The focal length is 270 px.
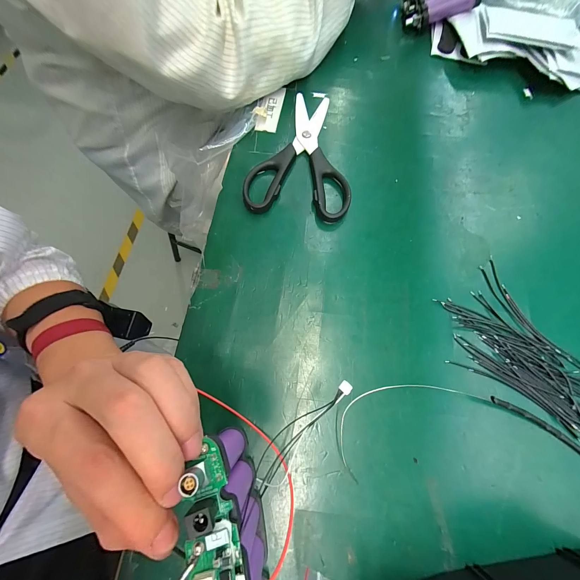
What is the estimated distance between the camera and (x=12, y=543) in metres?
0.262

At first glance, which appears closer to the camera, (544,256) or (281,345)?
(281,345)

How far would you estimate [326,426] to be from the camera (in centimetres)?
21.1

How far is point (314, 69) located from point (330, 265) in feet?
0.905

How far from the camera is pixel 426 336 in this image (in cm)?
23.8

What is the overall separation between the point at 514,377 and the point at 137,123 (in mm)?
614

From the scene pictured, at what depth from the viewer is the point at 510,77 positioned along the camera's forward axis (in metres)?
0.359

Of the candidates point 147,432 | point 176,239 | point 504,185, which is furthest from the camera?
point 176,239

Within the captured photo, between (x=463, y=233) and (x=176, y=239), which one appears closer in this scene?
(x=463, y=233)

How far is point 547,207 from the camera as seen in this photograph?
293 millimetres

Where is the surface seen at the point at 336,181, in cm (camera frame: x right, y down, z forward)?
(5.2, -12.1, 29.7)

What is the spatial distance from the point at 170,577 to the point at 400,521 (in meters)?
0.162

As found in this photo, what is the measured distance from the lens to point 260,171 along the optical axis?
11.70 inches

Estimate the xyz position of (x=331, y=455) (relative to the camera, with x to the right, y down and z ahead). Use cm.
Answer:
(3.2, 12.7, 20.5)

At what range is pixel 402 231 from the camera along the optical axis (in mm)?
280

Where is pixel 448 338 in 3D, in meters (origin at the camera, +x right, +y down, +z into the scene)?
(0.142, 0.044, 0.239)

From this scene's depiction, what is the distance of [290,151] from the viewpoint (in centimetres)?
30.2

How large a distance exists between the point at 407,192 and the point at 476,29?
0.862 ft

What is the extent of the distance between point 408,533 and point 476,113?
45.4 centimetres

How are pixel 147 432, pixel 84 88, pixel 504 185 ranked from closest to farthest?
pixel 147 432
pixel 504 185
pixel 84 88

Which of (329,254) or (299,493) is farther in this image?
(329,254)

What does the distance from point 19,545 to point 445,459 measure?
408 millimetres

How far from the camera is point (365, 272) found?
261mm
